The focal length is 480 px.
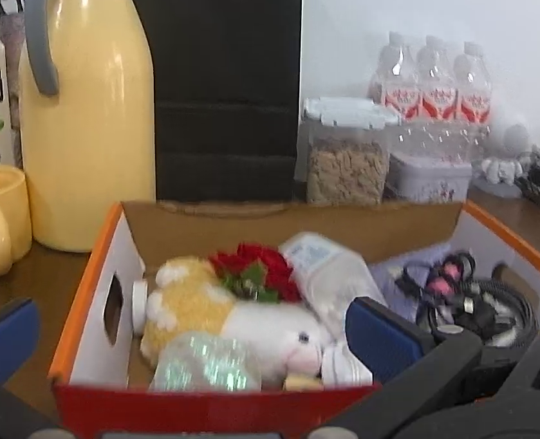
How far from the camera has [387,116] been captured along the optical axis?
22.45 inches

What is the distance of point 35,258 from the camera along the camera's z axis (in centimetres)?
43.1

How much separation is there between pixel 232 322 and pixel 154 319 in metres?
0.05

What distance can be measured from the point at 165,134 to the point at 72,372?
41.0cm

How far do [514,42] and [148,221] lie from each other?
66.3 cm

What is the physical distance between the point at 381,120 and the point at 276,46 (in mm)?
154

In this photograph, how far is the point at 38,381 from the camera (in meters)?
0.28

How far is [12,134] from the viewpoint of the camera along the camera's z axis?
20.17 inches

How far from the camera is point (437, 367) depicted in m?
0.09

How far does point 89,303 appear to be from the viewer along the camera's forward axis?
257 millimetres

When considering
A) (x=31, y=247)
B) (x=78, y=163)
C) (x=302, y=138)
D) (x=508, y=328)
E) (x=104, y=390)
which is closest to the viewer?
(x=104, y=390)

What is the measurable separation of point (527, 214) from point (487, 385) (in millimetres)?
657

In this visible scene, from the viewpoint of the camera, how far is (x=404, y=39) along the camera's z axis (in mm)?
642

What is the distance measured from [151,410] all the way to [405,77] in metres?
0.60

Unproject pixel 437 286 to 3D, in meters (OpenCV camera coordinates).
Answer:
(0.119, 0.048, 0.323)

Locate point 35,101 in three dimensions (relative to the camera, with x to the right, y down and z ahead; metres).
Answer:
(-0.216, -0.109, 0.397)

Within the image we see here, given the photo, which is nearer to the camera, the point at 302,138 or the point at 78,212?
the point at 78,212

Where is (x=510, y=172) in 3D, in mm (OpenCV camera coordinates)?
(402, -69, 724)

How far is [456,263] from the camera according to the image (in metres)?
0.34

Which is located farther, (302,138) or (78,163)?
(302,138)

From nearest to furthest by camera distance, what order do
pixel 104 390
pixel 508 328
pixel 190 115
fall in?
pixel 104 390, pixel 508 328, pixel 190 115

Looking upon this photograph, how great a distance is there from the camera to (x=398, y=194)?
631mm

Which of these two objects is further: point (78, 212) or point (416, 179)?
point (416, 179)
